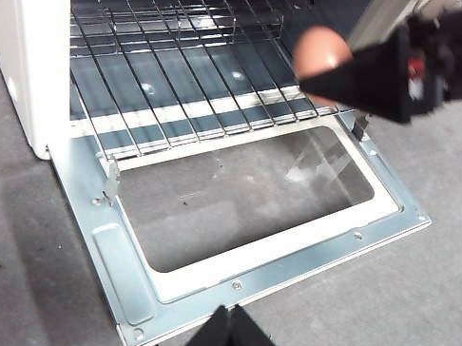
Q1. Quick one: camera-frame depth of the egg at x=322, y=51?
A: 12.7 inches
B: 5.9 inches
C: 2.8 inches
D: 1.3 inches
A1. A

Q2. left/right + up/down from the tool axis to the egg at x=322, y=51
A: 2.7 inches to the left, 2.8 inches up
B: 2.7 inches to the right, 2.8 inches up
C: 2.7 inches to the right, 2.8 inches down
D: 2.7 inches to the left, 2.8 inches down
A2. B

